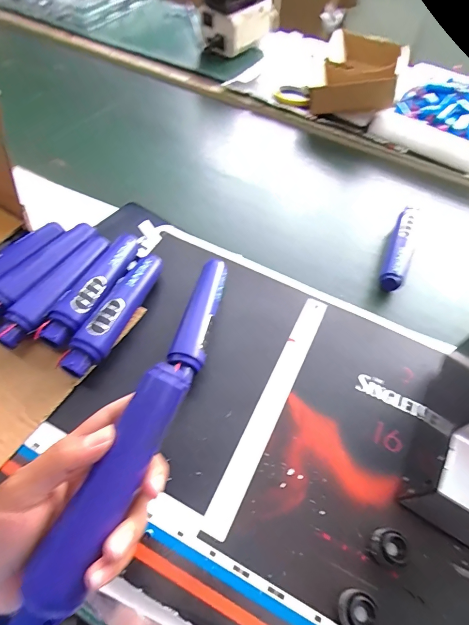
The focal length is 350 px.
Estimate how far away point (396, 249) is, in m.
0.516
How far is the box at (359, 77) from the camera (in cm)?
75.0
